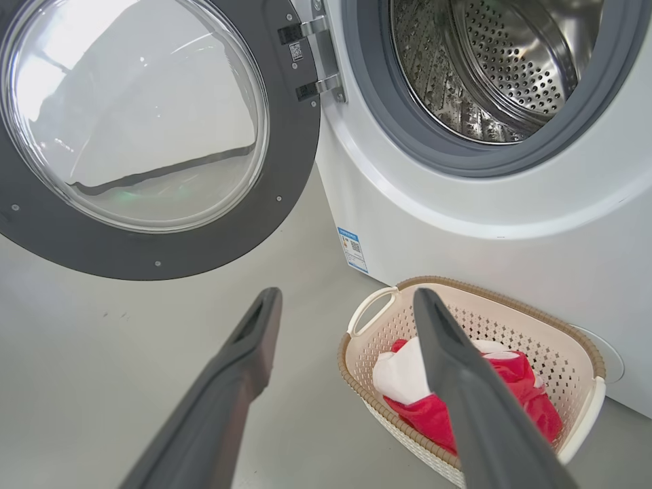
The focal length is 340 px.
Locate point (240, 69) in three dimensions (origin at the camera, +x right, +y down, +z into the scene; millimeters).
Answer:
(-107, -216, 414)

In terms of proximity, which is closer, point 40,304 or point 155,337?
point 155,337

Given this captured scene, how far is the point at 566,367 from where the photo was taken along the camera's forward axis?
1.260 feet

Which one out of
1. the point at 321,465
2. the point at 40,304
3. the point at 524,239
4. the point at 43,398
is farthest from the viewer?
the point at 40,304

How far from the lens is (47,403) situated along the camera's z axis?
0.70 meters

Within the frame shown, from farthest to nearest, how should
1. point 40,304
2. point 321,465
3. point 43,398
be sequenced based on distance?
point 40,304
point 43,398
point 321,465

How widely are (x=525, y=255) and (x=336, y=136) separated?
323mm

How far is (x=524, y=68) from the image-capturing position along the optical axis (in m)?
0.57

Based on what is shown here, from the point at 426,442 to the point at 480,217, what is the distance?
0.27 m

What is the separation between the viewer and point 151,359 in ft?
2.38

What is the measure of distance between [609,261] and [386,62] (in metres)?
0.36

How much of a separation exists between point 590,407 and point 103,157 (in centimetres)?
57.8

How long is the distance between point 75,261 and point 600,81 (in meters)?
0.58

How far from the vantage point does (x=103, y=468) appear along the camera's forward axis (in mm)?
546

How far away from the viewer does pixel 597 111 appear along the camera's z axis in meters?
0.27

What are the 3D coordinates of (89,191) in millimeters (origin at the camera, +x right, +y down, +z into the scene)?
(-282, -62, 400)

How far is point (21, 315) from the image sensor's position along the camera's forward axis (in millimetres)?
1023

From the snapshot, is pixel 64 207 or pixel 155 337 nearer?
pixel 64 207

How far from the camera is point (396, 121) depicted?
45.5 cm

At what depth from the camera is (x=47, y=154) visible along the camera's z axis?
0.37 m

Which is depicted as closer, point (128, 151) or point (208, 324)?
point (128, 151)

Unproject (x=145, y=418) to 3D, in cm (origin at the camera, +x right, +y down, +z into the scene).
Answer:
(-32.5, 31.4, 60.5)

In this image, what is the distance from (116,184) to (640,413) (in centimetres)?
68.6
